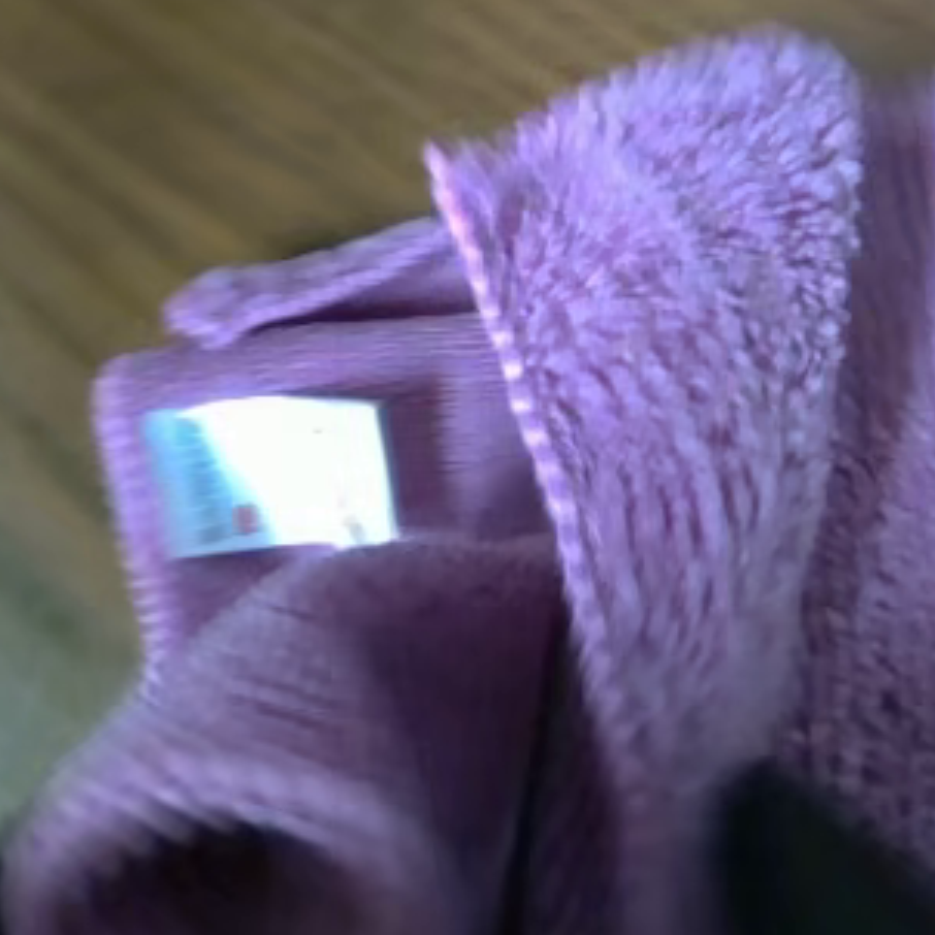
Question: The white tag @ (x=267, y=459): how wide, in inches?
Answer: I'd put it at 0.7 in.

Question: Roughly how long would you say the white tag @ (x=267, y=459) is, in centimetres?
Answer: It measures roughly 3.1 cm.

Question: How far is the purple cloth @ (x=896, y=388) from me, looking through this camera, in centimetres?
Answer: Estimated at 12.3 cm.

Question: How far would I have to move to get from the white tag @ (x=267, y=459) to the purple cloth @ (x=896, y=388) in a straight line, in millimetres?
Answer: About 79 mm apart.

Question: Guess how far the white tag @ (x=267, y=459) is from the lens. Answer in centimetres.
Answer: 12.9 cm or so.

